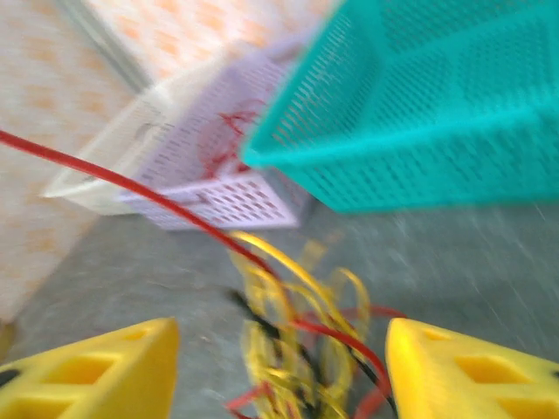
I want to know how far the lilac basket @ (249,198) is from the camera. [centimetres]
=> 33.0 cm
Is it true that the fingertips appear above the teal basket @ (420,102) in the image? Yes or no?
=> no
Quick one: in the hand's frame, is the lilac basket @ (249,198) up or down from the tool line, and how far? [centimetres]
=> down: 6.5 cm
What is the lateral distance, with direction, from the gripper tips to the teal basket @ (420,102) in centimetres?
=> right: 15.2 cm
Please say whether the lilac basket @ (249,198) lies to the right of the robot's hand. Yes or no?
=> no
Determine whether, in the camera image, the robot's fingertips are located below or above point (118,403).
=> above
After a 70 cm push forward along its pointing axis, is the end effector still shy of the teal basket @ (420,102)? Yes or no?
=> no
